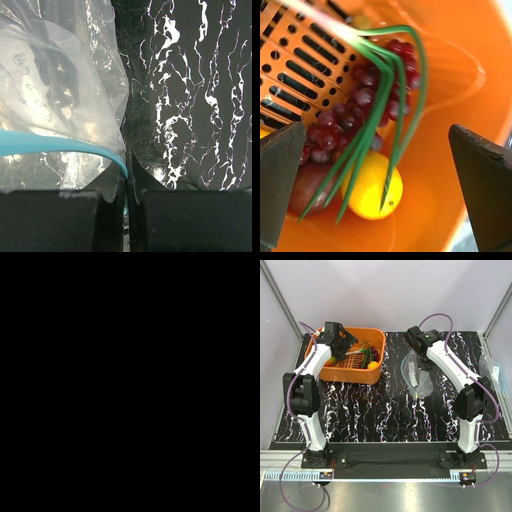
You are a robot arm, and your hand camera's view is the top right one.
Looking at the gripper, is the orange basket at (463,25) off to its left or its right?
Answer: right
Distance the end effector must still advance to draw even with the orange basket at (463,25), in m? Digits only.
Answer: 0.137
